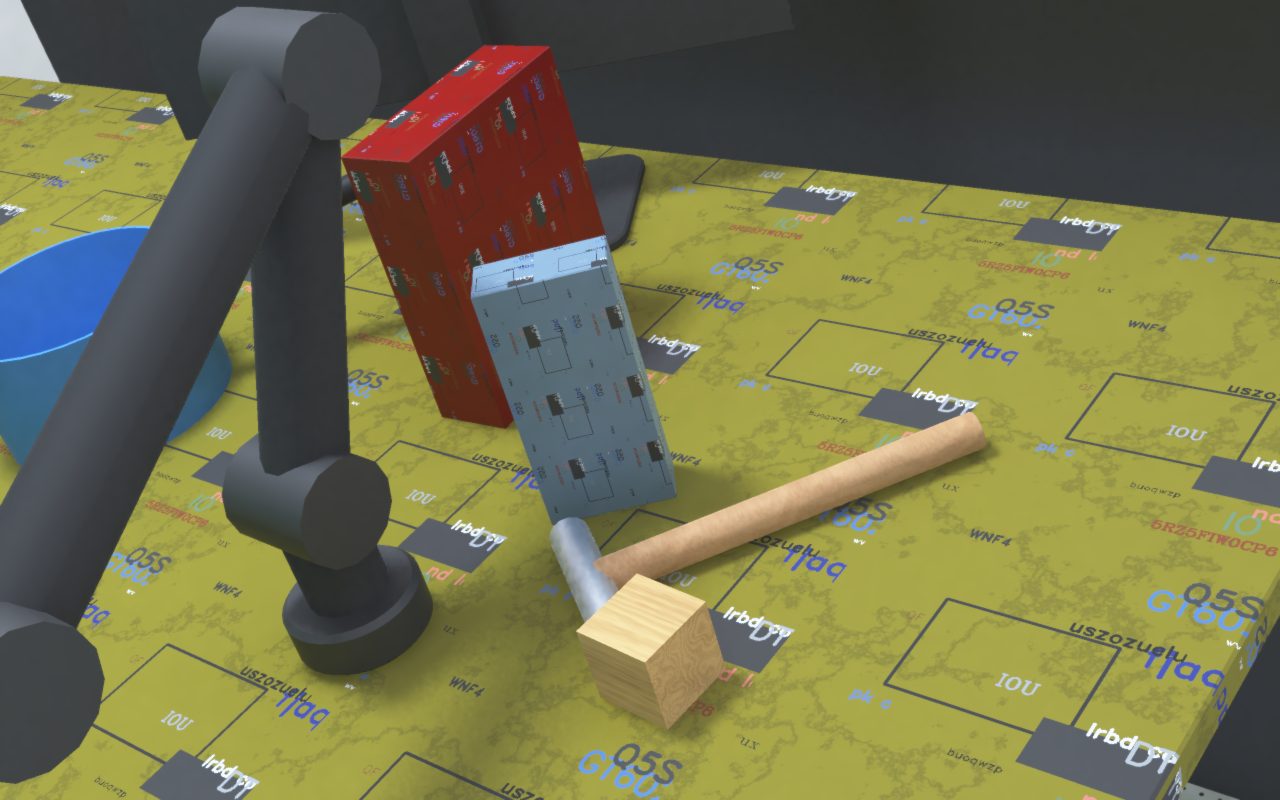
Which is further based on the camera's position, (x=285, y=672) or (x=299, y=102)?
(x=285, y=672)

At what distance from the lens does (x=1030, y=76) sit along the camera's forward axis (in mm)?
1331

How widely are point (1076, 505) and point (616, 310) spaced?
30.4 centimetres

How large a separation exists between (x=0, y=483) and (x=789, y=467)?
66.4cm

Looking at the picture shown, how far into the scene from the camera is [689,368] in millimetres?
1215

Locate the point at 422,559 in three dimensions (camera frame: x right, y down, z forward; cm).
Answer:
(-14.7, 10.8, 110.5)

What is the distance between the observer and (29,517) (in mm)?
722

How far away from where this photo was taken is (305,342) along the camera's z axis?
946 mm

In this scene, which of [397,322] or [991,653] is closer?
[991,653]

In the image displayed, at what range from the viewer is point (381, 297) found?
1.426 meters

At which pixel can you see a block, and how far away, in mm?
[652, 650], 897 mm

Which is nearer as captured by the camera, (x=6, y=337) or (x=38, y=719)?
(x=38, y=719)

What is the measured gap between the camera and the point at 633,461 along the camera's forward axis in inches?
42.23

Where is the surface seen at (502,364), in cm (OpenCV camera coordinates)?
(-8.6, -2.2, 102.6)

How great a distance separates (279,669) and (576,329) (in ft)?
0.956

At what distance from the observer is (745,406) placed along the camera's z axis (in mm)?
1158

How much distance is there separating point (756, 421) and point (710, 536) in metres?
0.146

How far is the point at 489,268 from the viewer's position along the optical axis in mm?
1023
